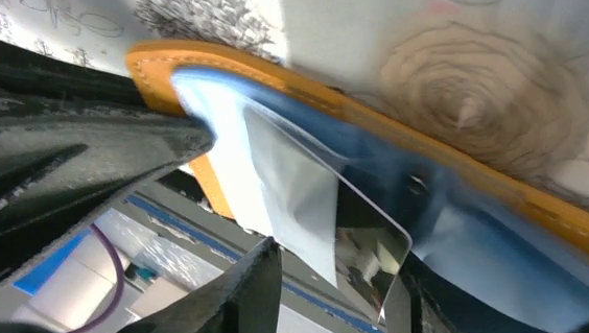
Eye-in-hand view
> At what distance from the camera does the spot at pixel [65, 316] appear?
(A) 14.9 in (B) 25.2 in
B
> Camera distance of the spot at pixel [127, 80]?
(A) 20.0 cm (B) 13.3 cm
B
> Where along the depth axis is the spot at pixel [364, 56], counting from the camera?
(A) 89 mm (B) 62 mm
A
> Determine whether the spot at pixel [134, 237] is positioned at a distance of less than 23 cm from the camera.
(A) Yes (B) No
B
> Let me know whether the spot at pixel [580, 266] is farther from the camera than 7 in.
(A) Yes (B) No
B
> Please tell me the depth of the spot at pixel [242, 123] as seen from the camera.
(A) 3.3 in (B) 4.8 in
B
